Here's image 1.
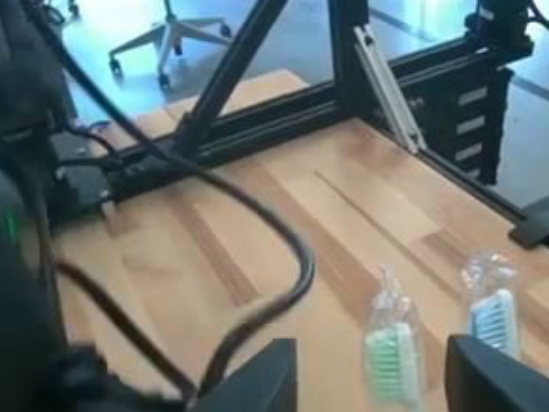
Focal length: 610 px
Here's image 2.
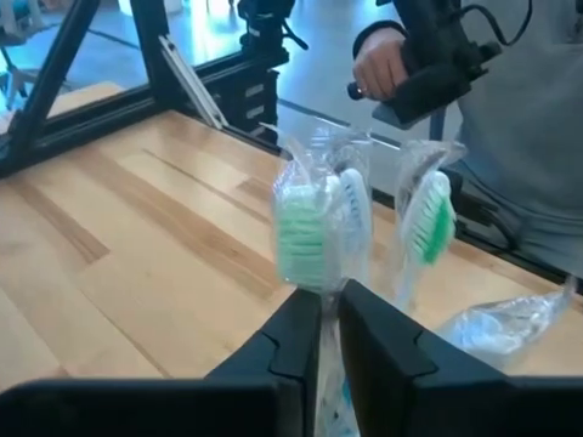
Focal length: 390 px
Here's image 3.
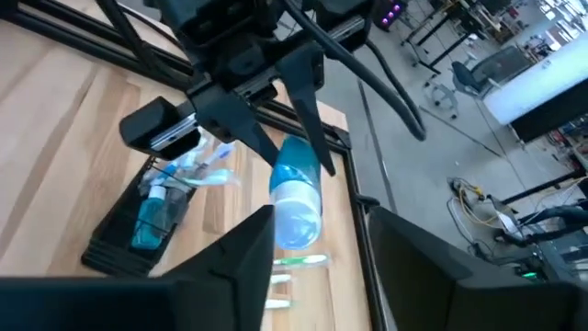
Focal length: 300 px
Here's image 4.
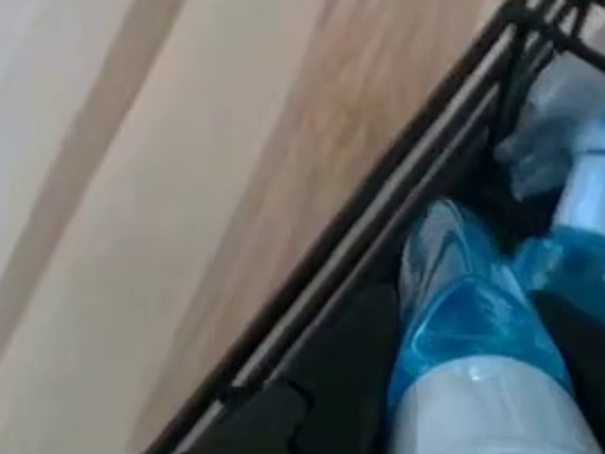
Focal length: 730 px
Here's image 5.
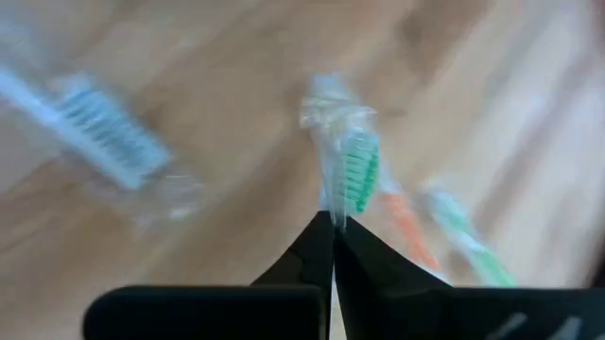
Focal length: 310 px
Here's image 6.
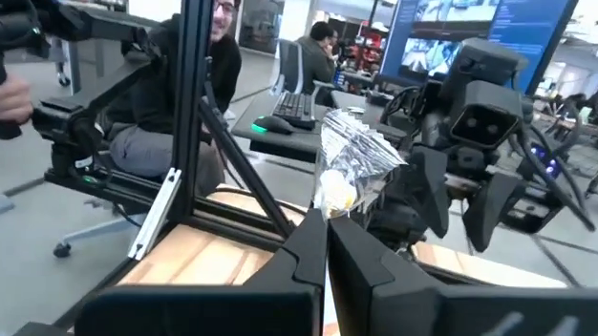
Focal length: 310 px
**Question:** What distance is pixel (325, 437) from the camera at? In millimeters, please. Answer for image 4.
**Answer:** around 64 millimeters

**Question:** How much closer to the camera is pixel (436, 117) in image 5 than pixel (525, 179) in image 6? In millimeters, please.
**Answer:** 114 millimeters

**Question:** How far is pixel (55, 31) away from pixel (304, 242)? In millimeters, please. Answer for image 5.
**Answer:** around 87 millimeters

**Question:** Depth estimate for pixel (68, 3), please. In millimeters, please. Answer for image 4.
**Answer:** around 240 millimeters

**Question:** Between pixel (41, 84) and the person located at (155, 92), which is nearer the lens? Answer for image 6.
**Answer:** the person located at (155, 92)

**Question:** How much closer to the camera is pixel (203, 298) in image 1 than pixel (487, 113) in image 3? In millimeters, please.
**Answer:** 4715 millimeters

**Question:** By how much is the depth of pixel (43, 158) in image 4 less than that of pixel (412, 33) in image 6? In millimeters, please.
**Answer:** 857 millimeters

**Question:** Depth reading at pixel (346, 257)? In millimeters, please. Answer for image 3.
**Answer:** around 636 millimeters

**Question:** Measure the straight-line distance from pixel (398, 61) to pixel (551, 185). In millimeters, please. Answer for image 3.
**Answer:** around 2427 millimeters

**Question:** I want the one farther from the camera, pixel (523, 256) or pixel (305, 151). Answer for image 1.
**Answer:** pixel (305, 151)

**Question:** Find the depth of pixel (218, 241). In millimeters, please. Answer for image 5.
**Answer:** around 110 millimeters

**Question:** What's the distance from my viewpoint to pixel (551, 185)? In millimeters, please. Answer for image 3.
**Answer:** around 3065 millimeters

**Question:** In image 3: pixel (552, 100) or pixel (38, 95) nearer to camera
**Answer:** pixel (38, 95)

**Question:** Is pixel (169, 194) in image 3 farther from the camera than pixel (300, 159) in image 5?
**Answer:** yep

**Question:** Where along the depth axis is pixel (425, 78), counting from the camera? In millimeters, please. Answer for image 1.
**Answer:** around 757 millimeters

